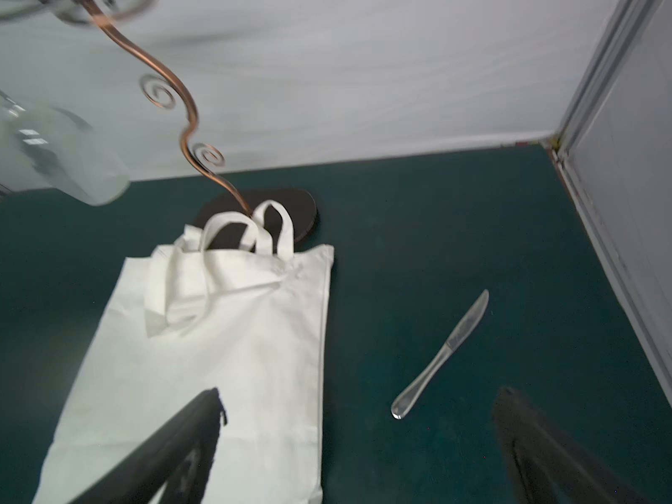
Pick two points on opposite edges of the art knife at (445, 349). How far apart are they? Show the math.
Physical size ≈ 19.4 cm
Edge pixels: (393, 416), (489, 295)
Size in the image = √((489 - 393)² + (416 - 295)²) = 154 px
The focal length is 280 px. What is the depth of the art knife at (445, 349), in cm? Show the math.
Depth = focal length × physical size / size in the image = 280 × 19.4 / 154 = 35.3 cm
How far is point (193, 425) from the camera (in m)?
0.08
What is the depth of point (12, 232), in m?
0.59
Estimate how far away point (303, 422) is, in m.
0.33
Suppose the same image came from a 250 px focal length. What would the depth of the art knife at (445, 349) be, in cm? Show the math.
Depth = focal length × physical size / size in the image = 250 × 19.4 / 154 = 31.5 cm
